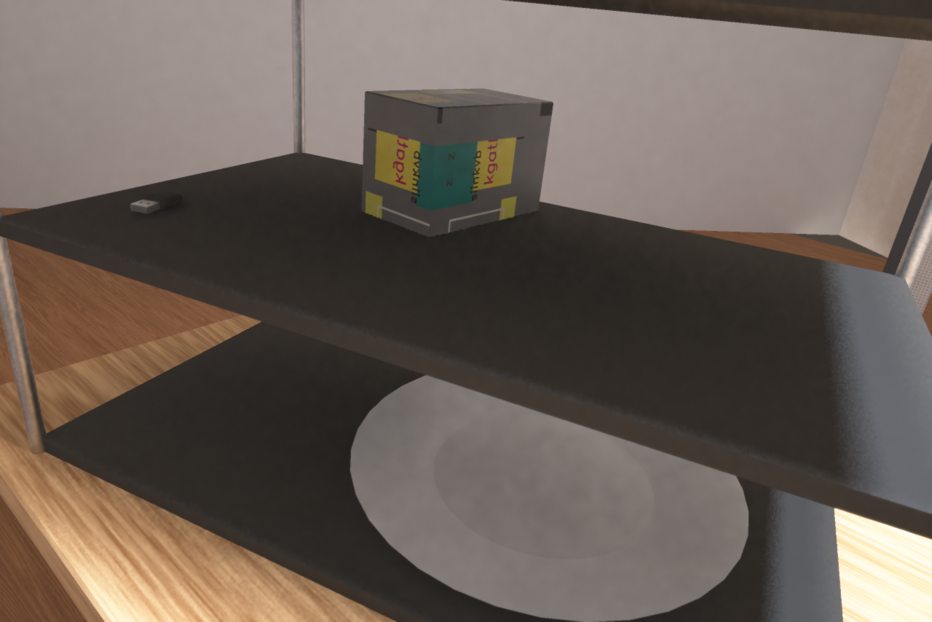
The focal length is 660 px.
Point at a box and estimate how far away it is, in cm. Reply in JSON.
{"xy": [452, 157], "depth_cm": 40.5}
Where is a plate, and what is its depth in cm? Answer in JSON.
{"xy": [542, 507], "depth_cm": 41.5}
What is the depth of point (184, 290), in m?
0.326
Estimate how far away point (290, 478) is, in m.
0.423
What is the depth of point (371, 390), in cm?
52.8
